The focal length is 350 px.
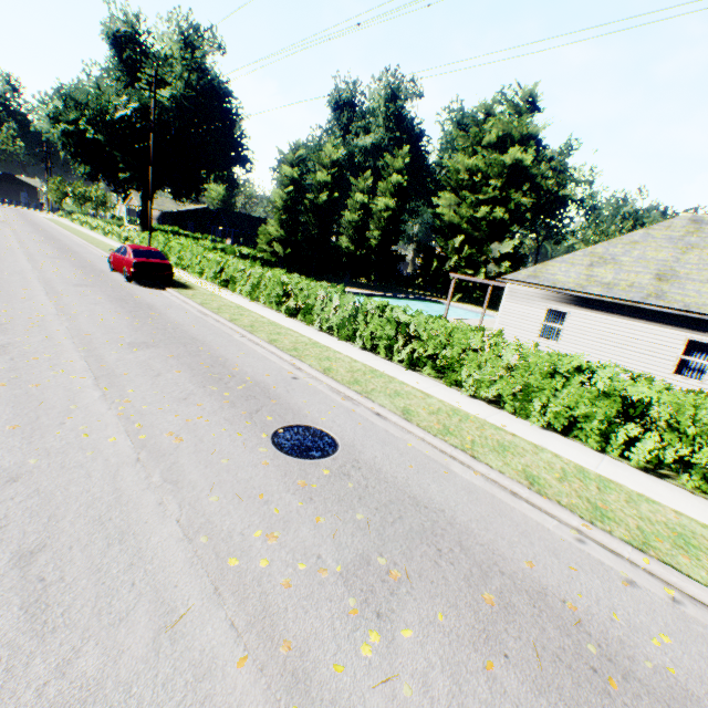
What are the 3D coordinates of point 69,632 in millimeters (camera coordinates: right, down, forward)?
(-2141, 2091, 2660)

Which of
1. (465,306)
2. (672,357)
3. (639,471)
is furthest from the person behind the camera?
(465,306)

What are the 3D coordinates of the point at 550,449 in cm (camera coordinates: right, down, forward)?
(399, 194, 719)

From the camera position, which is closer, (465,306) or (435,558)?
(435,558)

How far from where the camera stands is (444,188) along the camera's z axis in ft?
213

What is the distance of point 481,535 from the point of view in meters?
4.52

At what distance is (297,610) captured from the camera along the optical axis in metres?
3.14

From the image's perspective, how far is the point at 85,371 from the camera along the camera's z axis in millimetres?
6891

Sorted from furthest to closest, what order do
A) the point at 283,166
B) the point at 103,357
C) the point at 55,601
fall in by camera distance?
1. the point at 283,166
2. the point at 103,357
3. the point at 55,601

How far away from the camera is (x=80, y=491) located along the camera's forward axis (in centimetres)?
398

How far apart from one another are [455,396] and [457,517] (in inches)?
188

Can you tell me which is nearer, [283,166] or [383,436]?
[383,436]

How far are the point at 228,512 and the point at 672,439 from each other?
313 inches

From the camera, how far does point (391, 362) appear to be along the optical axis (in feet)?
37.2

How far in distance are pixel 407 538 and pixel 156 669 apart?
2.67 m

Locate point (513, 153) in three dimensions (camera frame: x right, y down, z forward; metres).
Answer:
(17.24, -21.66, 38.19)

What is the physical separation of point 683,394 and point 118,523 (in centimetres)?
955

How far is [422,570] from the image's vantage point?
150 inches

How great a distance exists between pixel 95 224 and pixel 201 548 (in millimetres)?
53020

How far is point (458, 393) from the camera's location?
31.4 feet

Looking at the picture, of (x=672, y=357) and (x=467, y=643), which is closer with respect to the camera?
(x=467, y=643)

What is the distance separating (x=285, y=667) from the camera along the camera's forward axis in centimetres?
270

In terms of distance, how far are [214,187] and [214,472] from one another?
3244 inches
